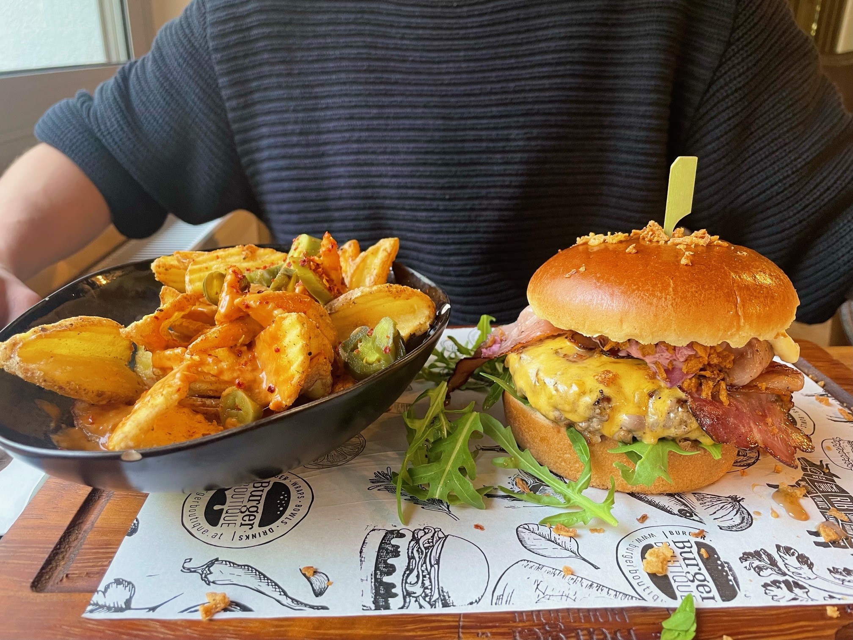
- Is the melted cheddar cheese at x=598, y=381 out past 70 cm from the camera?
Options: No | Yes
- No
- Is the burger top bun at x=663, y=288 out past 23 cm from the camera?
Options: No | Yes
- Yes
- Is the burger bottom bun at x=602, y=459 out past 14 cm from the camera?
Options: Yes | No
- Yes
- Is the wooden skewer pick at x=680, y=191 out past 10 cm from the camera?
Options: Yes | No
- Yes
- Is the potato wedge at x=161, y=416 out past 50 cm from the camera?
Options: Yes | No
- No
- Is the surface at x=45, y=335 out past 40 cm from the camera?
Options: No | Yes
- No
